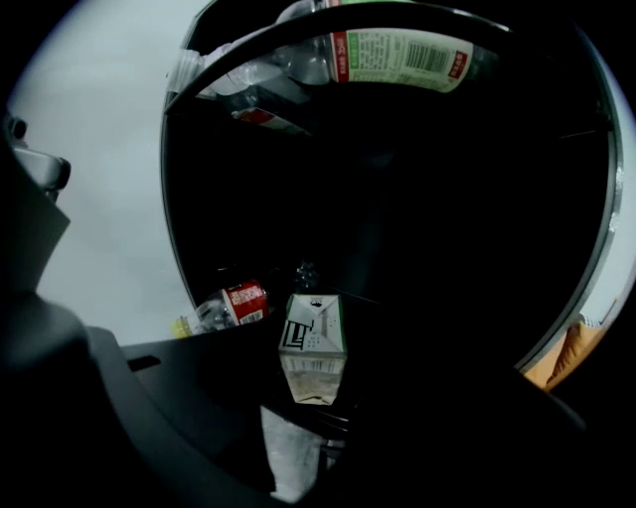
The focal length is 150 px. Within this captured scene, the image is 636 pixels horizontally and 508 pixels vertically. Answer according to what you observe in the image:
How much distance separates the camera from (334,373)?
8.2cm

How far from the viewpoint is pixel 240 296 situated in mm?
184

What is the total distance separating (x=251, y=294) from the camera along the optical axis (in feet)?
0.63

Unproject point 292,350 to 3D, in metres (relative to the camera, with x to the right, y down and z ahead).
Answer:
(-0.015, 0.060, 0.077)

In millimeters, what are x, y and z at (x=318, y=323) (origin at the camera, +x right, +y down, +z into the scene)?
(0, 51, 96)

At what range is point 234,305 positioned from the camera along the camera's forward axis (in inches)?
7.00

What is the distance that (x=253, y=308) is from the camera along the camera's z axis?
18.9 cm

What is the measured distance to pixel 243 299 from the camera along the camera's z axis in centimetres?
18.4

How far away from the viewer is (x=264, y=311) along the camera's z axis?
198 millimetres

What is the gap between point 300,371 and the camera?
0.268 feet

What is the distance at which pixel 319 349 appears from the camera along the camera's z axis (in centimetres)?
7.9
